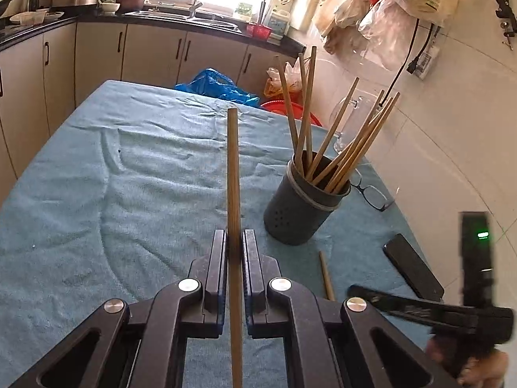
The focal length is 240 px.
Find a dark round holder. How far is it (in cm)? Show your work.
Pixel: (299, 207)
Edges: (276, 190), (328, 216)
Apparent size = sqrt((328 - 276)^2 + (216 - 190)^2) = 58 px
Actual size: about 7.0 cm
Distance from the camera = focal length * actual size / apparent size = 240 * 7.0 / 58 = 29.0 cm
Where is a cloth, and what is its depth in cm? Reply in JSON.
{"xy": [114, 207], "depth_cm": 26.7}
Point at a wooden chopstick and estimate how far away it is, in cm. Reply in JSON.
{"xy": [235, 286], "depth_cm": 11.7}
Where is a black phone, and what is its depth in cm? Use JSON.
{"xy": [397, 250], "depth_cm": 34.3}
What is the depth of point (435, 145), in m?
0.480
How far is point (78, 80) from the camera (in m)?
1.282
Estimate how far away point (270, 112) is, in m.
0.614
